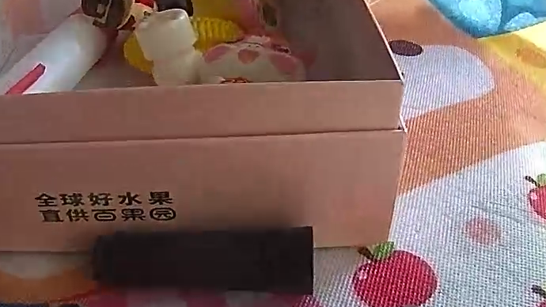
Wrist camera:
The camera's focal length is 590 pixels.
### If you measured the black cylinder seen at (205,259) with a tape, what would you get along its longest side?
Around 7.6 centimeters long.

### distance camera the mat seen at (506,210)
That's 22.3 centimeters.

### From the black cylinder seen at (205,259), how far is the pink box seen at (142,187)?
About 3.2 centimeters, straight-line.

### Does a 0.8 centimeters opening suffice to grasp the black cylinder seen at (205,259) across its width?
no

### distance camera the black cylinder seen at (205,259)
About 19.3 centimeters.

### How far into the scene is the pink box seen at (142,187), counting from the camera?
It's 19.1 centimeters away.

